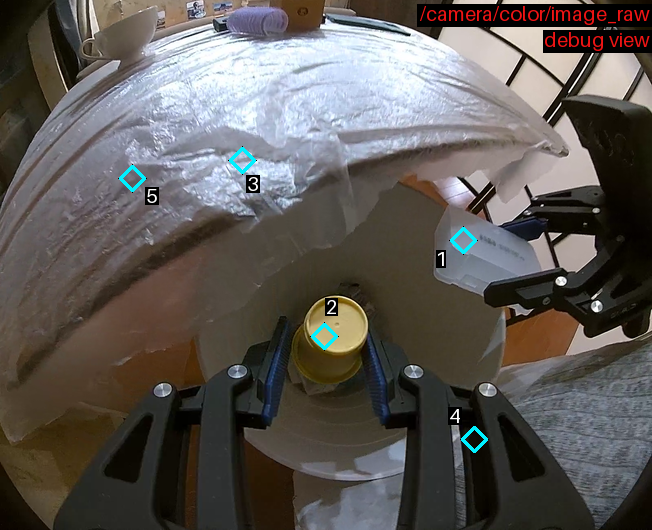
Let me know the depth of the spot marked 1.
approximately 5.1 inches
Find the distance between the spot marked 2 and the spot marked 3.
approximately 3.0 inches
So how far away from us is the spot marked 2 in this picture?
approximately 3.6 inches
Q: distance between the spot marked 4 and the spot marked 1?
approximately 4.3 inches
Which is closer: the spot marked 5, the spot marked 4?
the spot marked 4
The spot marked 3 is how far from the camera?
approximately 3.5 inches
